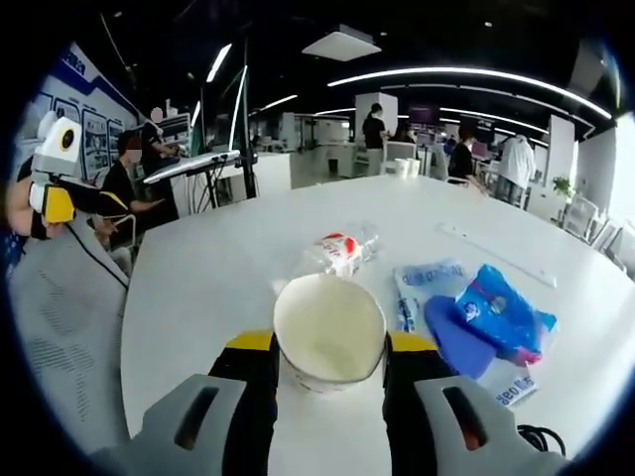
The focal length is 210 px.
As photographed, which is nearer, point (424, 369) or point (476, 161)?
point (424, 369)

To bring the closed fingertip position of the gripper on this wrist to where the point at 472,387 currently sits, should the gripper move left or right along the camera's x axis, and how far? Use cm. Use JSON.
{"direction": "right", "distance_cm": 3.9}

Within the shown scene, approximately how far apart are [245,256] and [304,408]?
0.247m

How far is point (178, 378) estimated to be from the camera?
12.5 centimetres

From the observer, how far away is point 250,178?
0.675 meters

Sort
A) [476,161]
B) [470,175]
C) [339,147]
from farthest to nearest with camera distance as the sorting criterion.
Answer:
1. [339,147]
2. [476,161]
3. [470,175]

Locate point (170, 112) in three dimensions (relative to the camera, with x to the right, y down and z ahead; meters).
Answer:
(-3.517, -2.855, 2.978)

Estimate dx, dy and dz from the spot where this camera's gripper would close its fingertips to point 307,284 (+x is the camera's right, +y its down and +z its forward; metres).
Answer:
(-0.026, -0.026, 0.011)

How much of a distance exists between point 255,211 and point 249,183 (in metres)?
0.246

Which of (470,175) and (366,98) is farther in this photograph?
(366,98)

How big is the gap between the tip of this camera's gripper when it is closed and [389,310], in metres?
0.108

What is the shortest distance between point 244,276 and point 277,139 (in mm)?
5517

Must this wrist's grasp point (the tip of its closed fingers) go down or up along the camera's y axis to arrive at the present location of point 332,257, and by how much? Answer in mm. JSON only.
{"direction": "up", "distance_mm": 38}

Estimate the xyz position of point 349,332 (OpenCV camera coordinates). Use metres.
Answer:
(0.012, 0.050, 0.106)

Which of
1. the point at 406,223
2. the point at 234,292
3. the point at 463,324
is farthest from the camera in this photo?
the point at 406,223

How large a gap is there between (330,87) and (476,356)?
618.9 cm

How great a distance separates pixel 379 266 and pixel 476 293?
14.4 cm

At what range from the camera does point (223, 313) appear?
0.681ft

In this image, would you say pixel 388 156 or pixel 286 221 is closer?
pixel 286 221

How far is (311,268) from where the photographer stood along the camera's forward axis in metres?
0.222

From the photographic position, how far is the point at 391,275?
10.81 inches

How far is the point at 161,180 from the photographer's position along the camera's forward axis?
1.215ft

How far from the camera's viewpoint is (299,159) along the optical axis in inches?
194.47

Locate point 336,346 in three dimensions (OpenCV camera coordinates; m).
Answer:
(0.004, 0.055, 0.098)

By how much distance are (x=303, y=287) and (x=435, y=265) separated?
0.623 ft

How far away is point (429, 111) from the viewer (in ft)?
8.838

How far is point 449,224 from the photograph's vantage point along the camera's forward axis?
16.98 inches
